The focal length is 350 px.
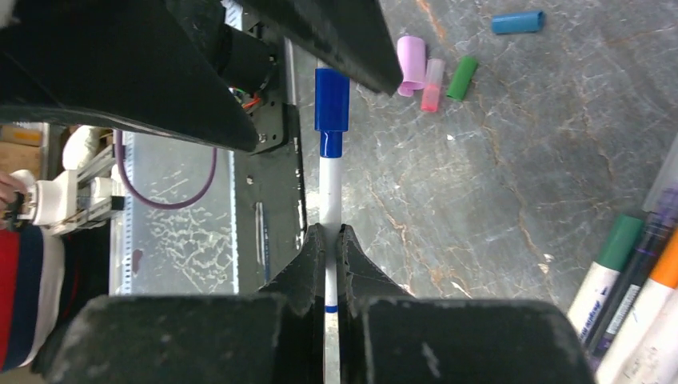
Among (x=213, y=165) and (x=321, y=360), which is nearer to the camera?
(x=321, y=360)

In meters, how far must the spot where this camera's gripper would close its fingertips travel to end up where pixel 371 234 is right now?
0.16

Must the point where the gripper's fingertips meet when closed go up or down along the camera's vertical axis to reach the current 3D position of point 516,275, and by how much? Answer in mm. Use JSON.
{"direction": "down", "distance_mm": 38}

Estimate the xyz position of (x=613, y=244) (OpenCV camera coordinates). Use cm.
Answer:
(15.1, 2.8, 18.7)

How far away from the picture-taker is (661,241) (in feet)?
0.59

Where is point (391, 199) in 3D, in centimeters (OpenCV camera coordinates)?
(4.6, 0.5, 29.4)

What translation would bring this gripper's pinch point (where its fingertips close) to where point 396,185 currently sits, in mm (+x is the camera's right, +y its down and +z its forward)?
(51, -23, 142)

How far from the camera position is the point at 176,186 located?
1.796 ft

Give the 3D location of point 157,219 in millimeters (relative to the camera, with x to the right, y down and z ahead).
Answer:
(-306, 45, 585)

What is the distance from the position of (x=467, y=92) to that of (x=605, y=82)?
0.08m

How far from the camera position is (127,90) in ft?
0.39

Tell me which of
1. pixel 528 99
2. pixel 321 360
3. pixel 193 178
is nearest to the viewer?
pixel 321 360

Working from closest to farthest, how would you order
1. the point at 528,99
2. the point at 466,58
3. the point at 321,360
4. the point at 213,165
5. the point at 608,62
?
the point at 321,360, the point at 608,62, the point at 528,99, the point at 466,58, the point at 213,165

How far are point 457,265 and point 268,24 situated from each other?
0.728 ft

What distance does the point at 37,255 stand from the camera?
825 mm

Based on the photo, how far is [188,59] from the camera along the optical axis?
0.457 ft

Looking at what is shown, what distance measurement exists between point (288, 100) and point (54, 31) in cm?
28.9

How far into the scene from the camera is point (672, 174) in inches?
6.98

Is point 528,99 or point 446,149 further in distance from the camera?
point 446,149

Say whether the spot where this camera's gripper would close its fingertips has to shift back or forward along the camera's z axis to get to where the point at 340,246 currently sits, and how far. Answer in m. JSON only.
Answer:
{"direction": "back", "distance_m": 0.031}

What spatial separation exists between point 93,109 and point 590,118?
25.2 centimetres

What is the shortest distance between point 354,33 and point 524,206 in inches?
7.42

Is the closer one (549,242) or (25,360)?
(549,242)

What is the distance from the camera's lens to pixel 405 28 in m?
0.30

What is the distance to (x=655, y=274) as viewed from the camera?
0.18m

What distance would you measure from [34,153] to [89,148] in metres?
2.77

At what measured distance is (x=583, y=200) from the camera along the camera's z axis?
207mm
